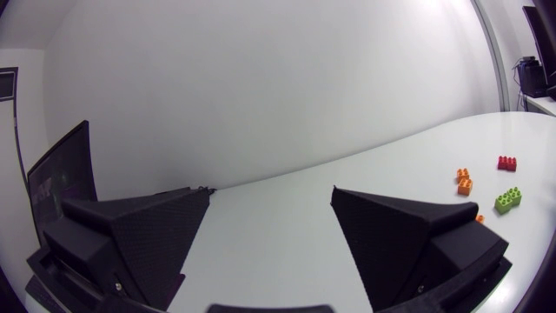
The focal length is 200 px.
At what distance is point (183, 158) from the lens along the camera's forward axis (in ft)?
2.78

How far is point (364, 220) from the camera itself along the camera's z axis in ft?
0.25

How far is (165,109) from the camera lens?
80.8 cm

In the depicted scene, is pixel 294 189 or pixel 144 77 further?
pixel 144 77

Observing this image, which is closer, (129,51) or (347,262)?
(347,262)

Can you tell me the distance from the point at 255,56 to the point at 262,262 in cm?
69.5

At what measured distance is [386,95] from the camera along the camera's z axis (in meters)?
0.70

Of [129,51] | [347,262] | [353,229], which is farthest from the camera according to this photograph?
[129,51]

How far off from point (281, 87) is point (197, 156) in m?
0.47

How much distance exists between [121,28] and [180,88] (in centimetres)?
60.3

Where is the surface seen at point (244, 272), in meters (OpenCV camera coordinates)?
(-0.044, 0.238, 0.301)

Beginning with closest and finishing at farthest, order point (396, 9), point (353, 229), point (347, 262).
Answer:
1. point (353, 229)
2. point (347, 262)
3. point (396, 9)

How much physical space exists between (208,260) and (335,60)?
2.548 feet

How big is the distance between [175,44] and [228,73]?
12.03 inches

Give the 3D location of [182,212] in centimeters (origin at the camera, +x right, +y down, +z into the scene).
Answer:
(-3.8, 3.1, 7.7)

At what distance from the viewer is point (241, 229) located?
1.515ft

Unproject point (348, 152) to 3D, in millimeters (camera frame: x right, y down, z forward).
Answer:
(331, 45, 768)

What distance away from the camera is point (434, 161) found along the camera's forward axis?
423 millimetres

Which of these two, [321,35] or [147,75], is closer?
[321,35]

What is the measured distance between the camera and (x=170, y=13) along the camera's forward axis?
71.0cm

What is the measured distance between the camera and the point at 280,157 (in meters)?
0.80

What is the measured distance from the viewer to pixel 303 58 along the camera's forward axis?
71.2 centimetres
